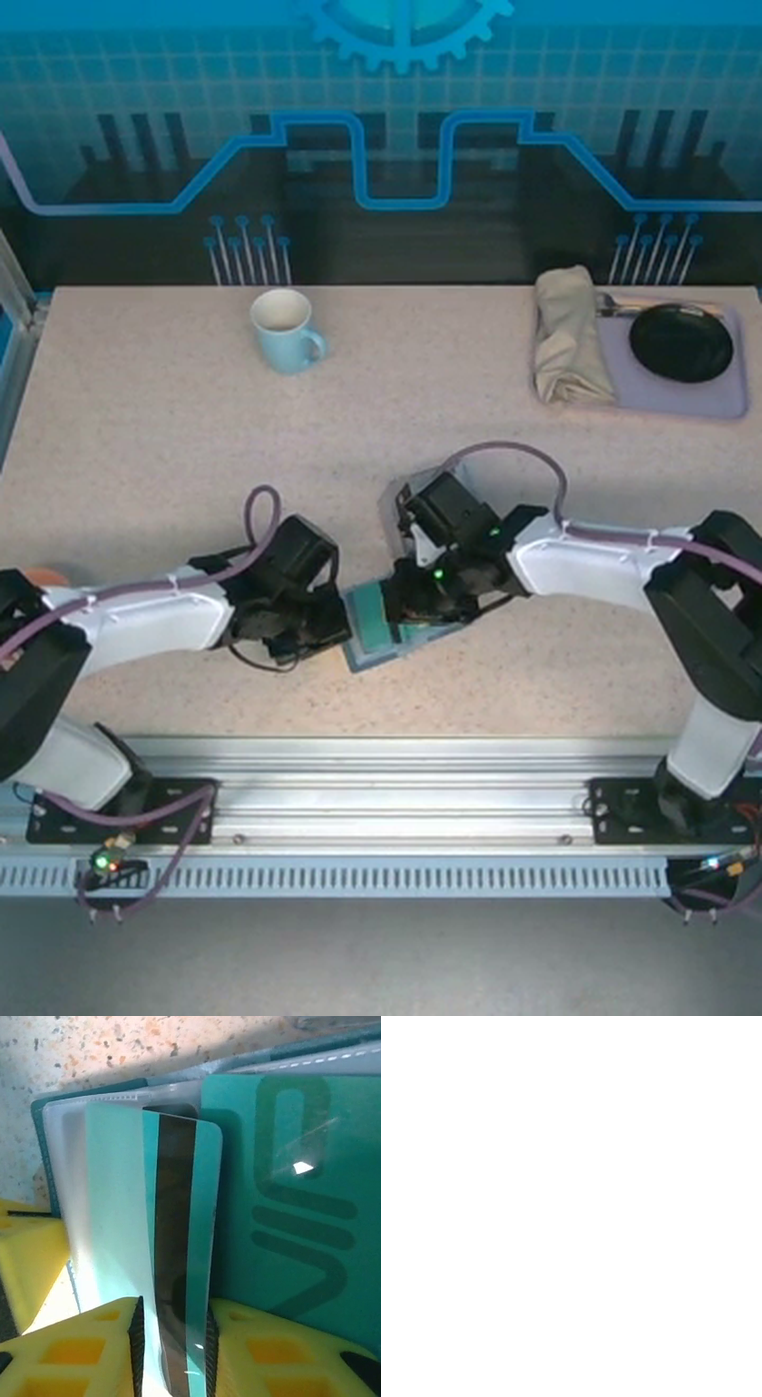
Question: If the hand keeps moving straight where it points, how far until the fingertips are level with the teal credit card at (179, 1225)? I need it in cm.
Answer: 0.5 centimetres

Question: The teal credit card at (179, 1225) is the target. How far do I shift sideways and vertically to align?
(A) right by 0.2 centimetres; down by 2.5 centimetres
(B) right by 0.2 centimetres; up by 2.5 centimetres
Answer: (B)

